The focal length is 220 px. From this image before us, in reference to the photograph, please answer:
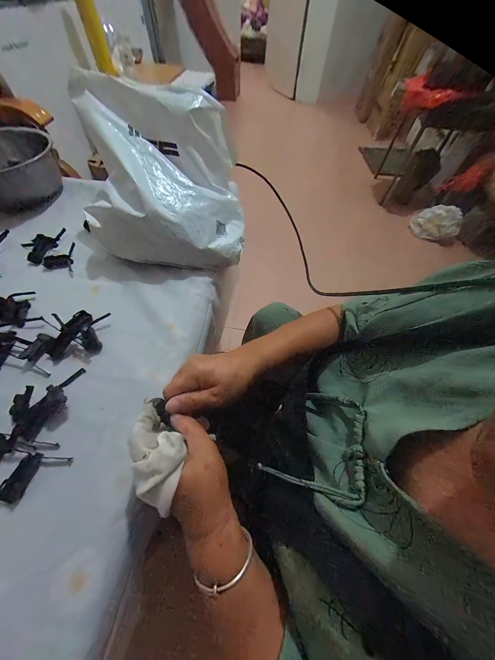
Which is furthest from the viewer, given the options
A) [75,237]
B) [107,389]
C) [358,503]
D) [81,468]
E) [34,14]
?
[34,14]

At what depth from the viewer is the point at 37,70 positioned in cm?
108.6

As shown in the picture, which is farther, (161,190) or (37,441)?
(161,190)

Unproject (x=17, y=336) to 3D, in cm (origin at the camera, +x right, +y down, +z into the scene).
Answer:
(-36.2, 1.1, 35.0)

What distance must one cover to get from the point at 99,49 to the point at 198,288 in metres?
1.940

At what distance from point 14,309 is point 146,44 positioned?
2476mm

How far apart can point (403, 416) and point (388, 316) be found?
4.20 inches

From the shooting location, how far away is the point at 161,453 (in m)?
0.189

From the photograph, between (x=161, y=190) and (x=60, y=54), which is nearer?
(x=161, y=190)

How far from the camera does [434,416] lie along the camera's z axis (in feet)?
0.552

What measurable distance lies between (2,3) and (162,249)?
1.620 metres

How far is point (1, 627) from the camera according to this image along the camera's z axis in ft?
0.663

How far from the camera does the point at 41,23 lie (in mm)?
1042

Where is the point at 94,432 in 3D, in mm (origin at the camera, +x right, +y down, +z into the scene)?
(-202, 136, 293)

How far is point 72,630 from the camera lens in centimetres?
20.4

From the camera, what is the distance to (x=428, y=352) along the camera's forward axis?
0.635ft

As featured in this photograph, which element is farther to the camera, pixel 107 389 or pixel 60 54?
pixel 60 54

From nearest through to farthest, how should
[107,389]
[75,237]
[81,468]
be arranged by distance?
[81,468]
[107,389]
[75,237]

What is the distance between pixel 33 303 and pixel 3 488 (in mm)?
278

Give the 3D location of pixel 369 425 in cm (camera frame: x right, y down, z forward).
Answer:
(11.1, 8.7, 20.3)

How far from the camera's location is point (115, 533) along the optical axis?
24.5 cm

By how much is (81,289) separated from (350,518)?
0.504 metres

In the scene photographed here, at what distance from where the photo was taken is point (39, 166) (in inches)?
21.88
